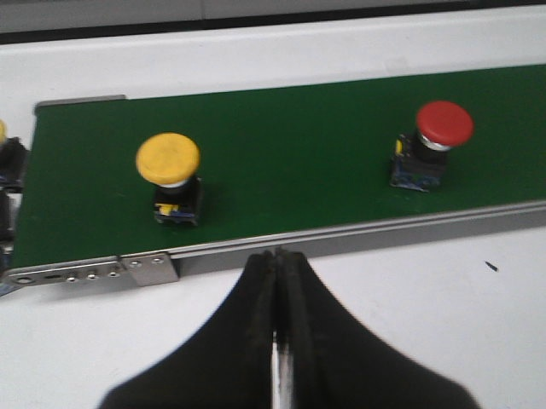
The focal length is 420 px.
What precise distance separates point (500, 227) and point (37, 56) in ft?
1.745

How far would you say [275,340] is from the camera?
0.109 metres

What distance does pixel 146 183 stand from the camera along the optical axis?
0.336m

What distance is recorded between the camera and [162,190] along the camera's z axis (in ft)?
0.970

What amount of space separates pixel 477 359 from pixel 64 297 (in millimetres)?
348

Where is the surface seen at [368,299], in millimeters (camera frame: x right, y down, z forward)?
(84, 100, 369)

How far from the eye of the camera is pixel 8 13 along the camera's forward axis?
1.535 feet

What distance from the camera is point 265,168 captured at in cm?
34.9

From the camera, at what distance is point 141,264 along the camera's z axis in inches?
12.49

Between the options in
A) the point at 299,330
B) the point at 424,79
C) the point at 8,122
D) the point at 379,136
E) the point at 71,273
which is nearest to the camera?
the point at 299,330

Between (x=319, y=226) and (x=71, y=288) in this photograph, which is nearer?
(x=319, y=226)

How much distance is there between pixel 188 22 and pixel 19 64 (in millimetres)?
199

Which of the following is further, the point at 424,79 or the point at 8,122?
the point at 8,122

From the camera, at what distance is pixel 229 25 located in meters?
0.532

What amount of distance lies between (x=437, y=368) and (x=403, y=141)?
0.187 metres

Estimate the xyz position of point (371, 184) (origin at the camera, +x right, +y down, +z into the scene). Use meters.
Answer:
(0.081, -0.001, 0.345)

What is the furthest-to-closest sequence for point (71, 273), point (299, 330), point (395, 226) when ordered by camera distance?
point (395, 226), point (71, 273), point (299, 330)

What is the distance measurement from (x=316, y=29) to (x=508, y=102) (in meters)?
0.247

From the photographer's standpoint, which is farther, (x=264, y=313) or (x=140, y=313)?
(x=140, y=313)

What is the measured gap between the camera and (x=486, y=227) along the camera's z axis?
410 millimetres

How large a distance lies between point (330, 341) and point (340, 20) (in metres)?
0.534

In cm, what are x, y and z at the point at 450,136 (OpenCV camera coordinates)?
(12.4, -3.4, 29.5)

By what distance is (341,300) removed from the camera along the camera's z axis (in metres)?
0.367
